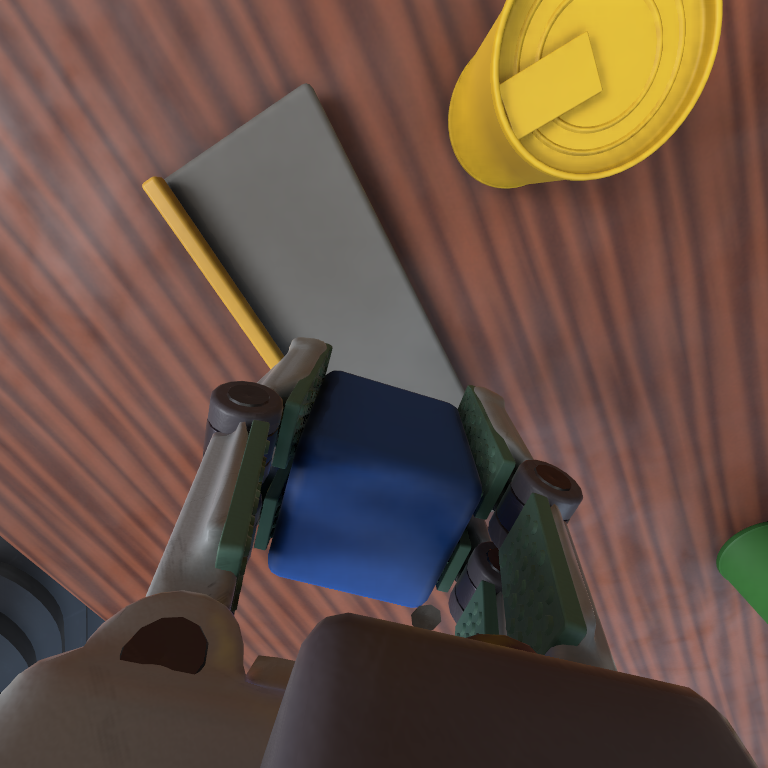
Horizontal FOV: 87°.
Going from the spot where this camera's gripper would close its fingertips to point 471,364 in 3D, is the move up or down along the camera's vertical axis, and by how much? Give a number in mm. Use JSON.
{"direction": "up", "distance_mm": 33}

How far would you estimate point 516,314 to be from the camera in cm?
20.8

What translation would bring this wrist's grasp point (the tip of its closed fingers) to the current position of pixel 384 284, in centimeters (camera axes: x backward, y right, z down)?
(-5.6, 0.2, -6.9)

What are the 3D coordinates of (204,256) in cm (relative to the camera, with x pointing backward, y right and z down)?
(-17.6, -7.9, -5.6)

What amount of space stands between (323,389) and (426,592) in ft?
0.22

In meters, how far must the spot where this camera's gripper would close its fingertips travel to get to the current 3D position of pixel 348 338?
0.08

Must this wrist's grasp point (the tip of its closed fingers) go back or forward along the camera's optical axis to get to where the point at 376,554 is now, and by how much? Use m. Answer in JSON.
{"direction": "back", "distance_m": 0.024}

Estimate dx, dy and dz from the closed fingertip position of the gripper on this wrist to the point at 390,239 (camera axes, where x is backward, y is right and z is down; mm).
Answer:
(-59, 5, -92)

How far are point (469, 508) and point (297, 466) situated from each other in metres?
0.04

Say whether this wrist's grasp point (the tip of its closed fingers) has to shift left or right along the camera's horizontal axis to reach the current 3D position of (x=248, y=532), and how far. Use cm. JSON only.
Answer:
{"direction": "left", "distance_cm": 2.0}

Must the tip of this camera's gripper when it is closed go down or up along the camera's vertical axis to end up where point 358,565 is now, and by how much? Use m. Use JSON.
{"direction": "down", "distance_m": 0.028}

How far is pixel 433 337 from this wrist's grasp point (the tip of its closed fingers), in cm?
8.5

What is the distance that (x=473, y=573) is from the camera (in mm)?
109

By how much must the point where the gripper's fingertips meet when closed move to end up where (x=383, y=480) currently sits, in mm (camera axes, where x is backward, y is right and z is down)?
(35, 1, 2)

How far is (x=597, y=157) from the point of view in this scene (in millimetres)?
112

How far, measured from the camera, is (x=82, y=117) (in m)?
0.17

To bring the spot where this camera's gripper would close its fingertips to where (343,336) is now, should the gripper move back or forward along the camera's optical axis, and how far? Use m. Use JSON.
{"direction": "forward", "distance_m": 0.067}

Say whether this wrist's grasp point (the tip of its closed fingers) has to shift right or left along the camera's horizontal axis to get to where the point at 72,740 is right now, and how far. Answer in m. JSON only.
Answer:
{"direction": "left", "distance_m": 0.024}

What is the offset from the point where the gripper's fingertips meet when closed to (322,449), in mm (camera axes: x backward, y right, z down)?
(37, -14, -6)

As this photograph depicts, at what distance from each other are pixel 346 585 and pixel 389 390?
6.0 centimetres
